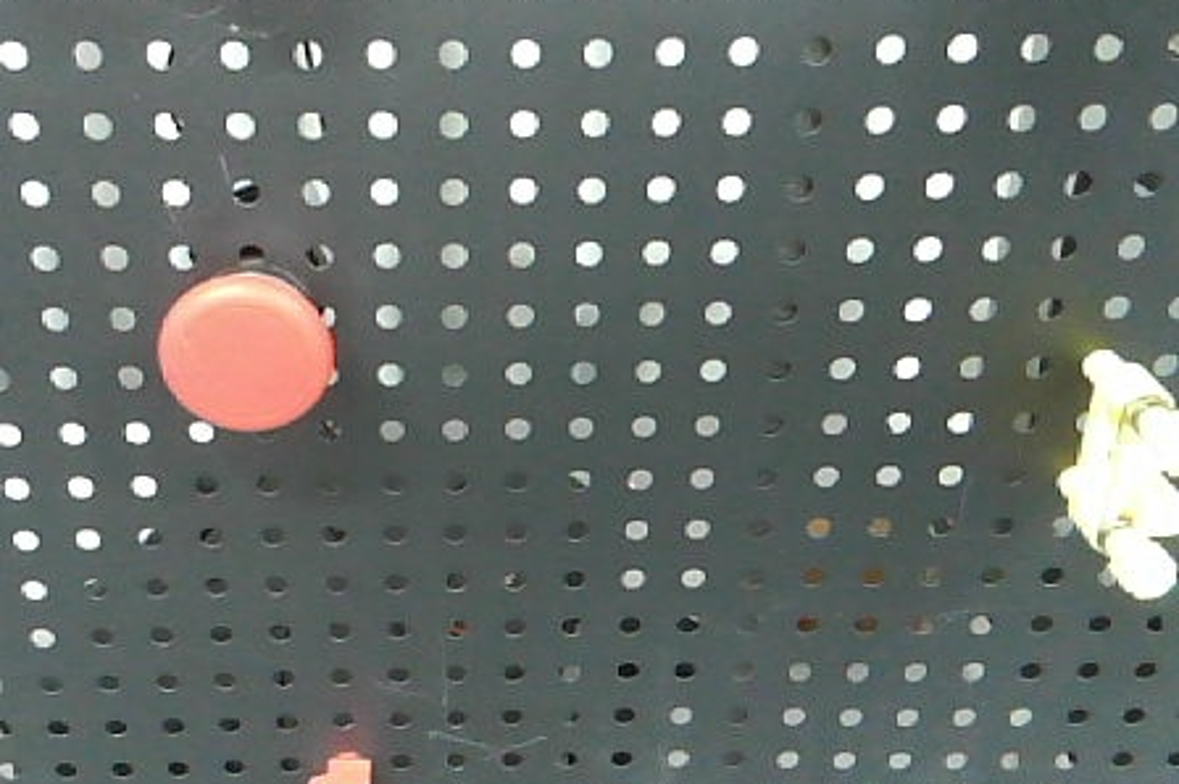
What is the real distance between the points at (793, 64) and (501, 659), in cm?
17.5
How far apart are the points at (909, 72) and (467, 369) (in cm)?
12.2
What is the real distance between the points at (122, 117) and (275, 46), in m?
0.038
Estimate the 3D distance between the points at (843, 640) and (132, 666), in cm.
19.5
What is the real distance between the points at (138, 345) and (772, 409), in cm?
15.6
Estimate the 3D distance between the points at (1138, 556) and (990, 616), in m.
0.060
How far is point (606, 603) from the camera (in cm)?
34.8
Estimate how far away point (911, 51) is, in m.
0.283
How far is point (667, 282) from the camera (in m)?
0.306
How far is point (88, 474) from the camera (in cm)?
32.6
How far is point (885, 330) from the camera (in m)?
0.314
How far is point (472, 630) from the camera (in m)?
0.351
